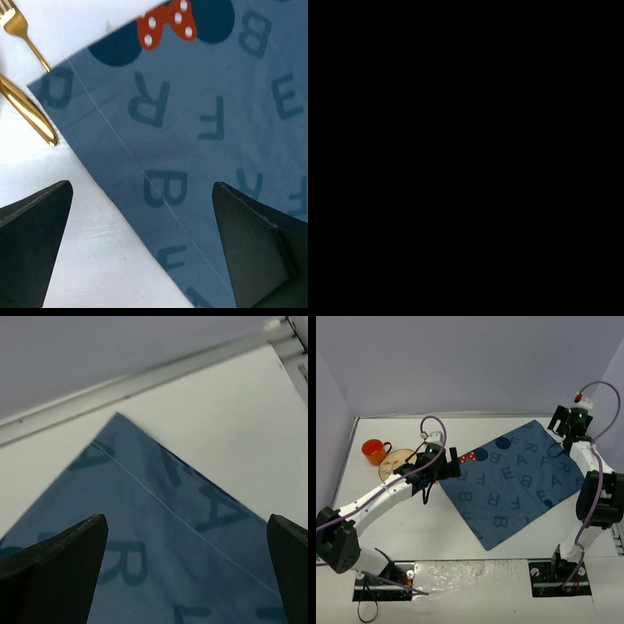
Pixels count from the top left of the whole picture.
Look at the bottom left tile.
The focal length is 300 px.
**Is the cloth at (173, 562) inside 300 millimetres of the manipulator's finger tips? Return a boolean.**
true

